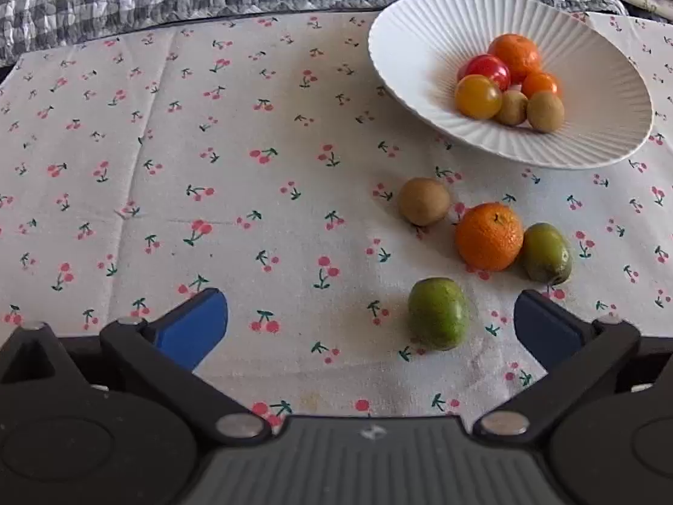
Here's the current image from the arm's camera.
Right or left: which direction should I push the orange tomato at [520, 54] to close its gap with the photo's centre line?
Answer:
left
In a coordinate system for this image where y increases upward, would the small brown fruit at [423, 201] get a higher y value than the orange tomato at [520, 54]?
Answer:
no
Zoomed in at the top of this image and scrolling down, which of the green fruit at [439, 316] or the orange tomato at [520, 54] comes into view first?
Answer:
the orange tomato
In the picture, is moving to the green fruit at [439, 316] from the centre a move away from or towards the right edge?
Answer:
towards
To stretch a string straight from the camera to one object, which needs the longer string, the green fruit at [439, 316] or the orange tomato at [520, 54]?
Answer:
the orange tomato
